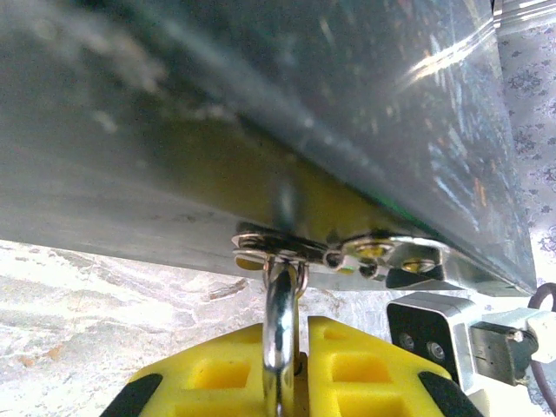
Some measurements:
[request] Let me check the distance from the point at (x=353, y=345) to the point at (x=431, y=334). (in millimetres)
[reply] Approx. 109 millimetres.
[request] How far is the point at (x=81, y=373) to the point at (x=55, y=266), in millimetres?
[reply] Approx. 42 millimetres.
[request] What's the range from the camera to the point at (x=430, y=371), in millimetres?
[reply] Approx. 63 millimetres.
